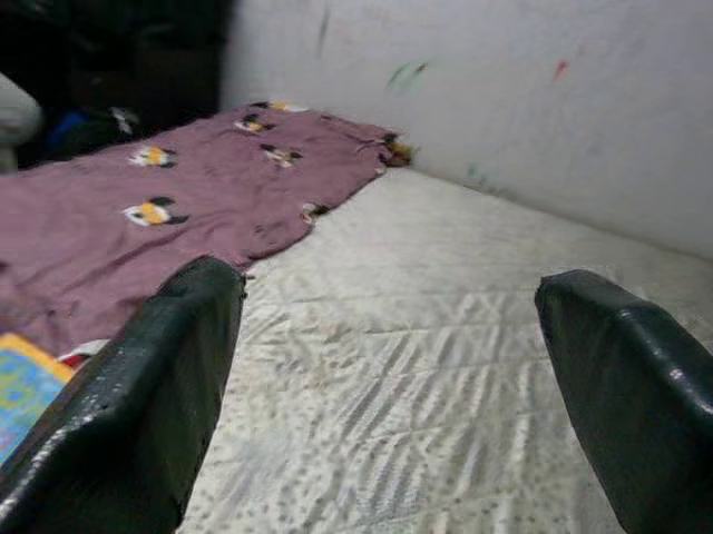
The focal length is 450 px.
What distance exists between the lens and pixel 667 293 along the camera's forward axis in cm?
100.3

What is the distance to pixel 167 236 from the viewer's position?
0.836 metres

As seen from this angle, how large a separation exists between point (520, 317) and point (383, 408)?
36.9cm

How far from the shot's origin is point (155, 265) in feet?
2.461

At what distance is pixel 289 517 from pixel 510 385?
1.238 ft

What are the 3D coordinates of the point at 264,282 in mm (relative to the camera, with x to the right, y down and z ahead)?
(-163, 34, 797)

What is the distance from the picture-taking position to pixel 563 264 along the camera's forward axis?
1044 mm

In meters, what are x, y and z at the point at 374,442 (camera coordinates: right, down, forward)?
(0.021, 0.218, 0.549)

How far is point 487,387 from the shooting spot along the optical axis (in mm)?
662

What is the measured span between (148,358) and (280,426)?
1.710 ft

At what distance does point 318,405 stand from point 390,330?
19.8 cm

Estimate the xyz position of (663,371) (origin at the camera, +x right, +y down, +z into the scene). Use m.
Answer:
(0.043, 0.015, 0.064)

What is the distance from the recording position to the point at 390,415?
23.13 inches

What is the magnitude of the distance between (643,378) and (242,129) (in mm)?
1437

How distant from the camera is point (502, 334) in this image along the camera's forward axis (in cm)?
78.1

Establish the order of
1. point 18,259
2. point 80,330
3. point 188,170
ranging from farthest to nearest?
point 188,170 → point 18,259 → point 80,330

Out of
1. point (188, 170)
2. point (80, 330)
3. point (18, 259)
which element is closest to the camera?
point (80, 330)

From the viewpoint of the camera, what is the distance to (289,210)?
994 millimetres

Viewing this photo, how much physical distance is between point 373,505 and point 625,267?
904 mm

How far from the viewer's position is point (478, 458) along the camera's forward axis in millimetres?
553

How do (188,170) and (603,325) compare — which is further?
(188,170)

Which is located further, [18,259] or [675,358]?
[18,259]

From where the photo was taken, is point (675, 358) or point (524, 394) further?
point (524, 394)
